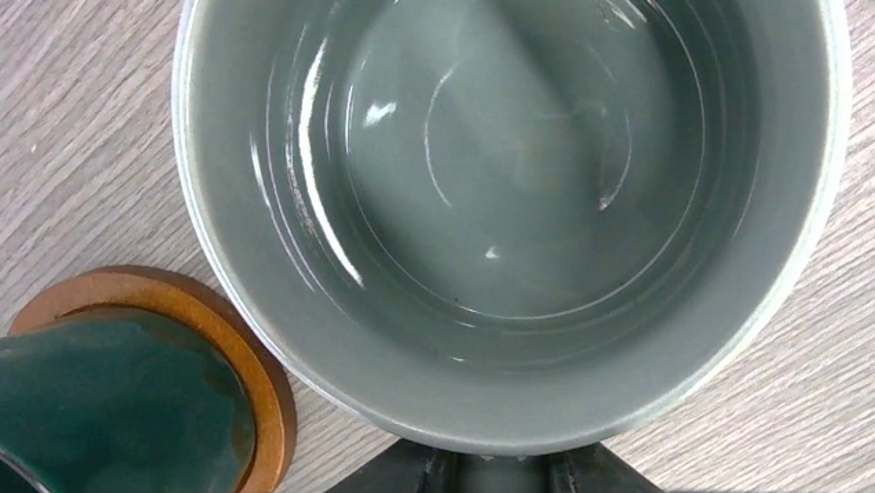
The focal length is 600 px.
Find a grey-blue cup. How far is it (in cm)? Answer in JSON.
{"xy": [511, 185], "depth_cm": 13.8}
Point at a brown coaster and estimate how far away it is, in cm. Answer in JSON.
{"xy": [149, 289], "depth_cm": 20.3}
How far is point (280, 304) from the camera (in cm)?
9.2
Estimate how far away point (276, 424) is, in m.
0.216
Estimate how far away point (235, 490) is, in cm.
20.8
